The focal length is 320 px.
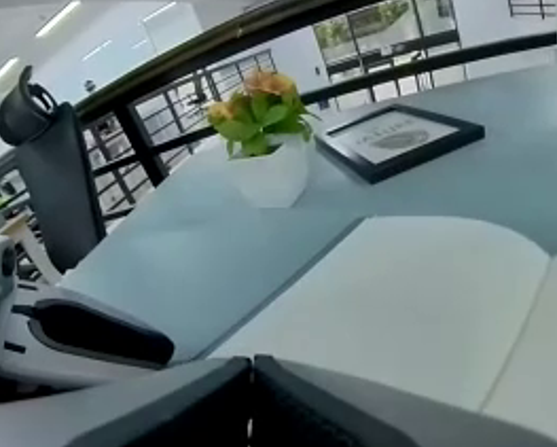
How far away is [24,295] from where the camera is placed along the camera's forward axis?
0.532ft

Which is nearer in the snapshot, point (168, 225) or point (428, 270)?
point (428, 270)

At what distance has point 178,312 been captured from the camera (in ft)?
0.865

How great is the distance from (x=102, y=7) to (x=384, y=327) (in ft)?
19.600

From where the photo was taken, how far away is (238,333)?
22.2cm

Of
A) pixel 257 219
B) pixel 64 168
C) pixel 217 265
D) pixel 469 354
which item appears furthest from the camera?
pixel 64 168

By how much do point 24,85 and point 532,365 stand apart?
1.038m

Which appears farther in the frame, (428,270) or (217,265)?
(217,265)

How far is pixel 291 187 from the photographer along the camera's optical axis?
1.134 ft

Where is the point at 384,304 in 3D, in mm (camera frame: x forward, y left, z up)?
(201, -68, -52)

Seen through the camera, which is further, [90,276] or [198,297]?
[90,276]

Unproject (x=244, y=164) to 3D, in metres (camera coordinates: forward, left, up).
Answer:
(0.329, 0.035, 0.062)

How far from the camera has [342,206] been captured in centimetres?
31.9

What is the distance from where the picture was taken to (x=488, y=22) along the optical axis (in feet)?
14.530

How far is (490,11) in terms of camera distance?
4.339m

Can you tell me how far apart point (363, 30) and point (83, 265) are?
6.467 m

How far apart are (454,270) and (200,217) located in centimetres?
31.0

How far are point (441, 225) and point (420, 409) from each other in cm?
19.9

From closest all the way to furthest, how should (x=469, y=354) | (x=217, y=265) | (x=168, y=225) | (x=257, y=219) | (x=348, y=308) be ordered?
(x=469, y=354)
(x=348, y=308)
(x=217, y=265)
(x=257, y=219)
(x=168, y=225)

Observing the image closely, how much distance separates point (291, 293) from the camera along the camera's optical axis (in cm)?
23.9

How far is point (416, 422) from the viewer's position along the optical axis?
6.7 cm

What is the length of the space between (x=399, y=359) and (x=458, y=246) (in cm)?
10.0

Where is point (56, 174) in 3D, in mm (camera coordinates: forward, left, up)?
(774, 622, 130)
